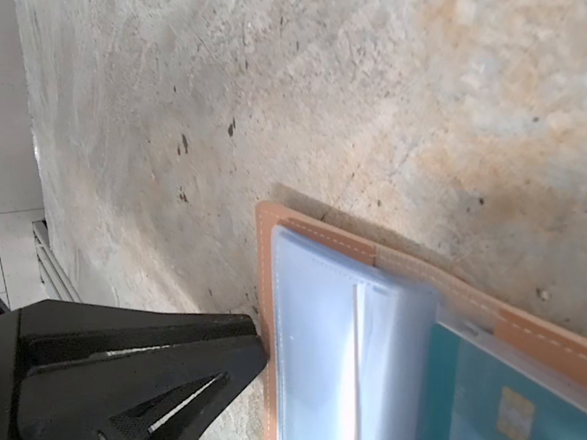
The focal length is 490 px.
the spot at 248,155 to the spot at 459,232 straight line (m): 0.11
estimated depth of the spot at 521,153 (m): 0.10
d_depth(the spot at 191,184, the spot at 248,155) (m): 0.05
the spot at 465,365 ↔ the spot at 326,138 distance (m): 0.08
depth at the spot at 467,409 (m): 0.11
